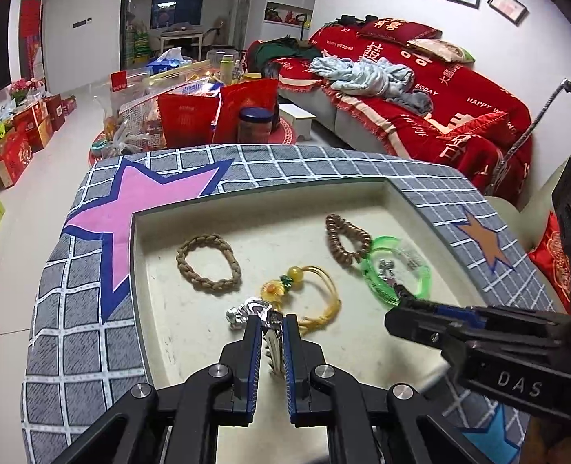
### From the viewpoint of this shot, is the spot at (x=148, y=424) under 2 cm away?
No

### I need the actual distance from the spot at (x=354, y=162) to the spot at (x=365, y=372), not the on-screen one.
Roughly 31.6 cm

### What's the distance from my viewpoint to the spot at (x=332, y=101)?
Roughly 140.8 cm

